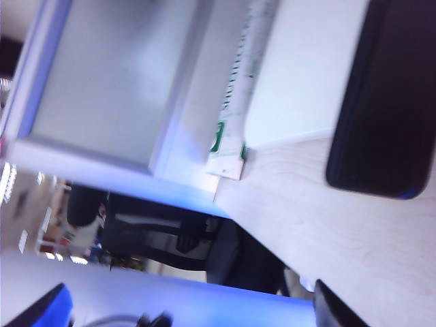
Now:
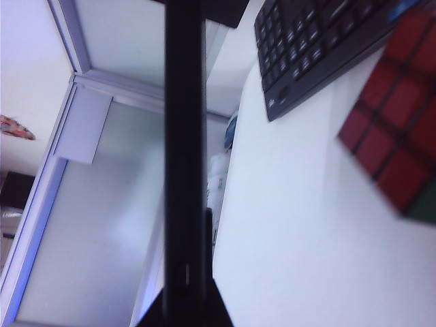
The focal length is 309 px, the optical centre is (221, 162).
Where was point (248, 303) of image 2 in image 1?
[329, 80]
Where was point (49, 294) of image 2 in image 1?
[65, 116]
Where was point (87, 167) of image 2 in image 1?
out of view
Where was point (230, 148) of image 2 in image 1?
out of view
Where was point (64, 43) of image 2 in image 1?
out of view
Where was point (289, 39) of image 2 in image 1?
out of view
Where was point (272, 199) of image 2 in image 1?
out of view
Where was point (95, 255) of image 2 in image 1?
[114, 83]
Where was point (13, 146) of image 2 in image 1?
out of view
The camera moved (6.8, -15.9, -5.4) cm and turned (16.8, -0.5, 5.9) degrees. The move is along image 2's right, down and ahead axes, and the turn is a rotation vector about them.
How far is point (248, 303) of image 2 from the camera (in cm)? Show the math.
Match in image 1: (329, 80)
Lens distortion: small
With the camera's turn undone = (329, 80) rotated by (-16.8, 0.5, -5.9) degrees = (324, 162)
Parallax in y = 162 − 303 = -141 px
Pixels from centre = 162 − 162 = 0 px
Depth = (focal length × move down − pixels from centre × move ahead) / parallax = (309 × (-15.9) − 0 × (-5.4)) / (-141) = (-4913.1 − 0) / (-141) = -4913.1 / (-141) = 34.8 cm
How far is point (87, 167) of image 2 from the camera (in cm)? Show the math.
Match in image 1: out of view, so can't triangulate
Depth ≈ 73.0 cm
